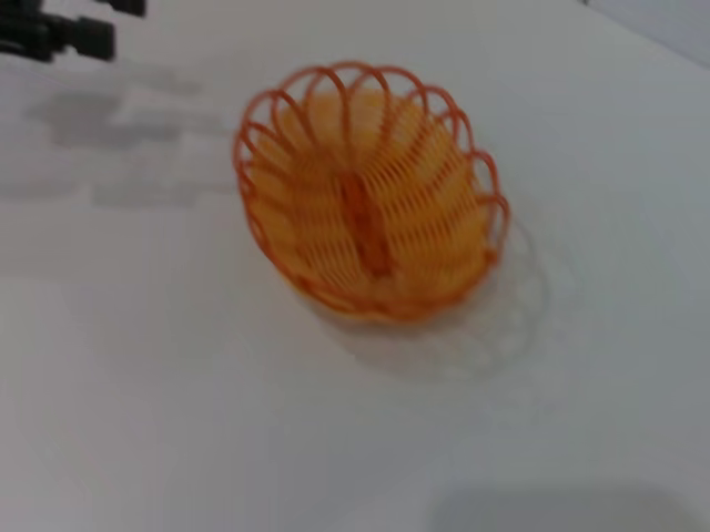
**How much depth separates pixel (554, 410) from pixel (563, 129)?
[A] 0.477 metres
[B] 0.118 metres
[C] 0.059 metres
[D] 0.237 metres**
[B] 0.118 metres

**If I'm looking through this camera, how far away is pixel (647, 137)?
[A] 1.506 metres
[B] 2.954 metres
[C] 0.392 metres
[D] 0.768 metres**
[C] 0.392 metres

**Along the camera's depth axis, how much farther is pixel (596, 26) than pixel (17, 177)?
[A] 0.076 metres
[B] 0.155 metres**
[A] 0.076 metres

